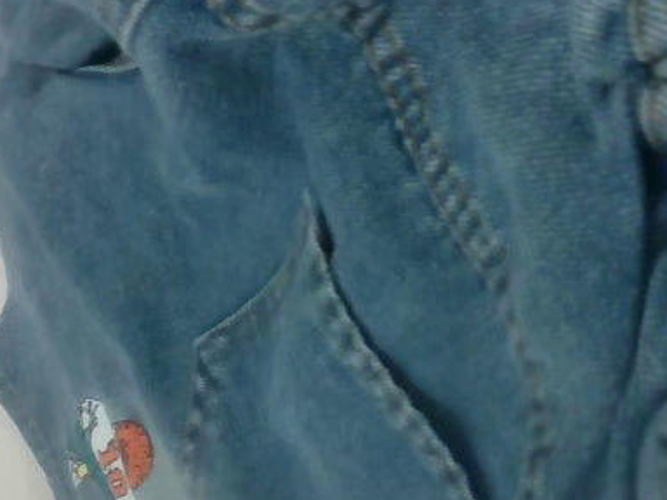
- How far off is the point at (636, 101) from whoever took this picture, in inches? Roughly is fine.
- approx. 5 in
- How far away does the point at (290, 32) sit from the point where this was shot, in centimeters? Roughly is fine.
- approx. 20 cm
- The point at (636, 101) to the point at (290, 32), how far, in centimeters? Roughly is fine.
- approx. 9 cm
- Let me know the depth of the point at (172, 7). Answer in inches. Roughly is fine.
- approx. 7 in
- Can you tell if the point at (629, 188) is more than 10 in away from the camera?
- nope
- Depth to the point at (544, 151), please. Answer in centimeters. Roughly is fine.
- approx. 15 cm
